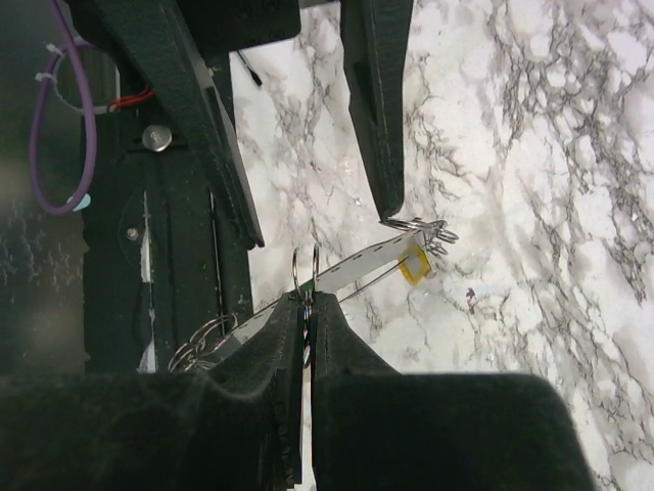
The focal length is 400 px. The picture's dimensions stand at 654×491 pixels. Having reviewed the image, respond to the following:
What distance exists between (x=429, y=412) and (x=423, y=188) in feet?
1.299

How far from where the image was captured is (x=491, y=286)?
389 millimetres

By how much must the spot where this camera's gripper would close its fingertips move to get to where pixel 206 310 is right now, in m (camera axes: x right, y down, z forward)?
(-0.110, 0.039, 0.226)

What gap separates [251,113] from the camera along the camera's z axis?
0.422 m

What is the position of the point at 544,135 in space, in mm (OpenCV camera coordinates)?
(231, -122, 428)

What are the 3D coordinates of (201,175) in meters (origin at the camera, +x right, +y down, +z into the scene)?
(-0.130, -0.074, 0.405)

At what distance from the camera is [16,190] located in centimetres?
39.2

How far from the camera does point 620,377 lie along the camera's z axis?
37.5cm

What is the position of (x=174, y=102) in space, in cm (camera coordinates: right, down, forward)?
(-4.2, -3.9, 10.6)

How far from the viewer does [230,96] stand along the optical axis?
1.395 ft

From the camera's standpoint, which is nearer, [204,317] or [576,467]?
[576,467]

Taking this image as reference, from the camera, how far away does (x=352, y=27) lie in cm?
11.9

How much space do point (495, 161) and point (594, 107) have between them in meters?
0.136

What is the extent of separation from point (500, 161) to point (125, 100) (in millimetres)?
395

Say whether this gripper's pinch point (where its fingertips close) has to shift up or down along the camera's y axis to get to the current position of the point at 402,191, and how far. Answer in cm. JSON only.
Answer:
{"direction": "up", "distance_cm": 3.8}

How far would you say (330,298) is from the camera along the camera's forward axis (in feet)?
0.433

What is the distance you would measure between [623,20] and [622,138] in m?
0.153

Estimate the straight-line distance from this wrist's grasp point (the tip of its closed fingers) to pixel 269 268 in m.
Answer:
0.243

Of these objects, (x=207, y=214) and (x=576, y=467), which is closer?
(x=576, y=467)

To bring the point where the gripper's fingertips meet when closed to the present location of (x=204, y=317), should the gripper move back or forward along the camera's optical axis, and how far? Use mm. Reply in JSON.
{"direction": "forward", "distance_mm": 225}

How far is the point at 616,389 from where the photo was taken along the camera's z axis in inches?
14.65

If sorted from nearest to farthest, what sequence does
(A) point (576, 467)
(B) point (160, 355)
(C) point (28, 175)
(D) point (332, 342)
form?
(A) point (576, 467)
(D) point (332, 342)
(B) point (160, 355)
(C) point (28, 175)

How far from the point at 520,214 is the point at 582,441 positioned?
420 mm

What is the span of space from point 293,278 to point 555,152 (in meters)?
0.307

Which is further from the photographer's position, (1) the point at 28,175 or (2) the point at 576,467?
(1) the point at 28,175

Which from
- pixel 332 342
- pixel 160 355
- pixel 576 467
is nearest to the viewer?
pixel 576 467

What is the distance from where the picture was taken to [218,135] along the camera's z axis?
0.114 metres
